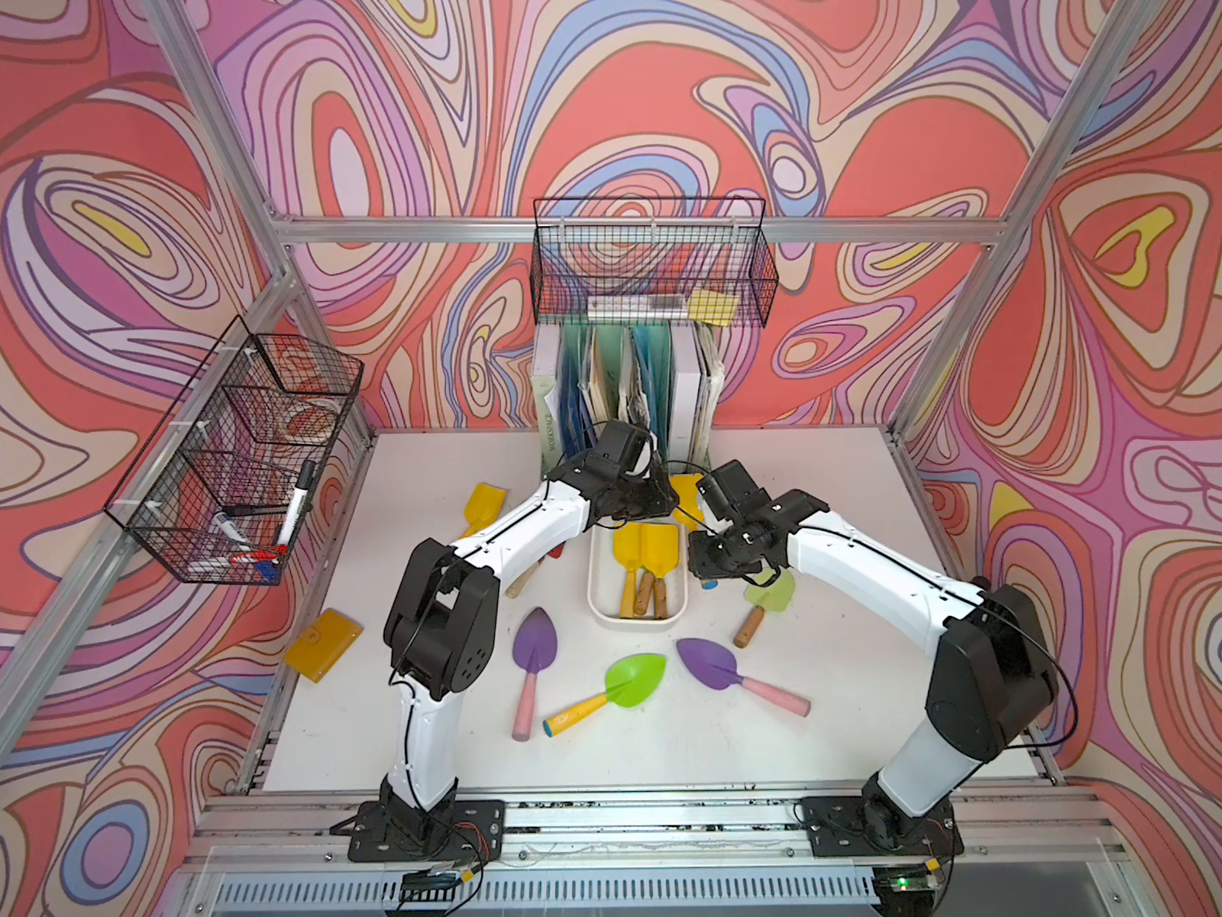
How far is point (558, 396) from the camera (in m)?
0.95
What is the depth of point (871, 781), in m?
0.67
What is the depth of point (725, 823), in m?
0.77
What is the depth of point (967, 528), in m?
1.05
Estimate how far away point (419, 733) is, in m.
0.58
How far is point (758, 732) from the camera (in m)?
0.85
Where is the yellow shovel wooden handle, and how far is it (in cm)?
(661, 594), 95.8 cm
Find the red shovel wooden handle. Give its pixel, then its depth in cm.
(515, 588), 94.4 cm
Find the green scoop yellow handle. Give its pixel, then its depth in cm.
(632, 679), 88.0 cm
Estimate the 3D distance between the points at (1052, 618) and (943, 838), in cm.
36.4
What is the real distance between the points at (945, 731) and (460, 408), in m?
1.03
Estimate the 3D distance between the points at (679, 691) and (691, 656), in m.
0.06
